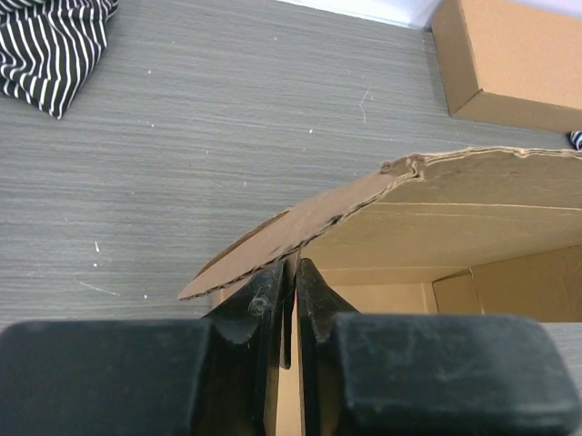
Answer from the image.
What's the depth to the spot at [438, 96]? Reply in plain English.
The depth of the spot at [438, 96] is 20.5 in.
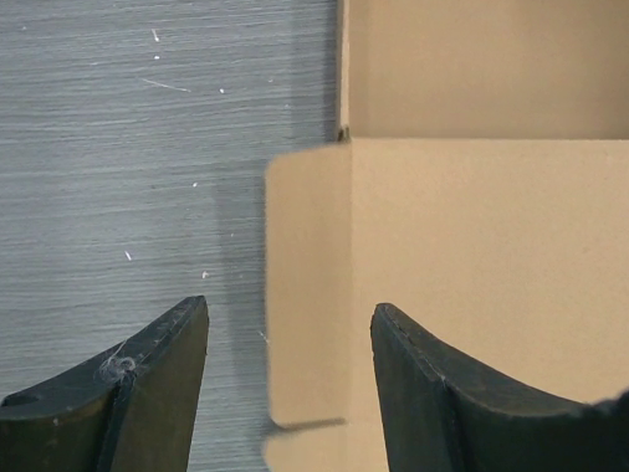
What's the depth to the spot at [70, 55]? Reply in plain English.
The depth of the spot at [70, 55] is 14.1 in.
